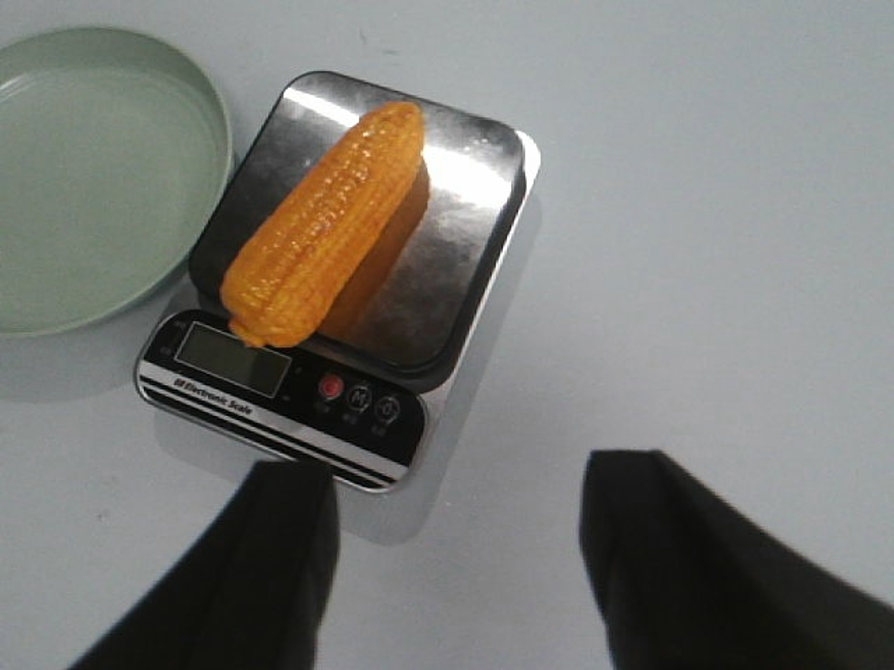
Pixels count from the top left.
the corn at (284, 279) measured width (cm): 4
